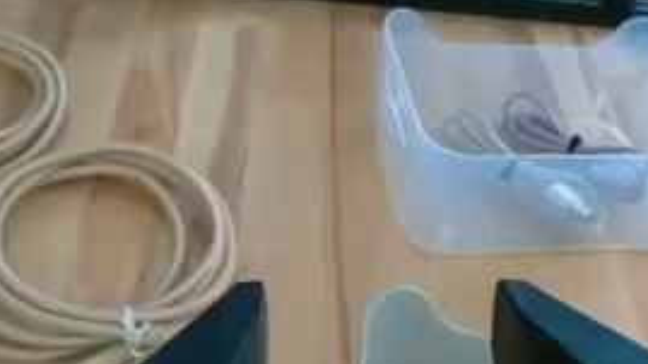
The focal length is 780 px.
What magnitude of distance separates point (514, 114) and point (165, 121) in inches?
9.09

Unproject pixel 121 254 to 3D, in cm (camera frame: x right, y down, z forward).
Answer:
(-10.7, 3.8, 41.7)

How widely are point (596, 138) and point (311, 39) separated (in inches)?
8.50

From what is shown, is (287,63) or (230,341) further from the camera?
(287,63)

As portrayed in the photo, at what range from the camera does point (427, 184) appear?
407 millimetres

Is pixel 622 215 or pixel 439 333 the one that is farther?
pixel 622 215

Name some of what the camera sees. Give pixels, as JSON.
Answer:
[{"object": "small clear bin", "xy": [569, 124]}]

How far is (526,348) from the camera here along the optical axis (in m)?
0.09

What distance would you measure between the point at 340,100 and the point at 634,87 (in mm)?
210

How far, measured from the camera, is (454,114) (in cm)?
52.3

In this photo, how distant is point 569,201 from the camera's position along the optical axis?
0.42 metres

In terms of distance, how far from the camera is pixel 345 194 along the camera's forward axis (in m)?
0.47

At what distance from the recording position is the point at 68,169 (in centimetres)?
44.7

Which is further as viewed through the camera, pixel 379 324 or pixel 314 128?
pixel 314 128

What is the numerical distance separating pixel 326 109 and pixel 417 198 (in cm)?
13.3

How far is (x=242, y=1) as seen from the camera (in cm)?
61.7

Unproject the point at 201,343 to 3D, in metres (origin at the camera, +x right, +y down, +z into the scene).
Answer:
(-0.013, 0.017, 0.084)

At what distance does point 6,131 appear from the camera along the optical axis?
0.46 metres
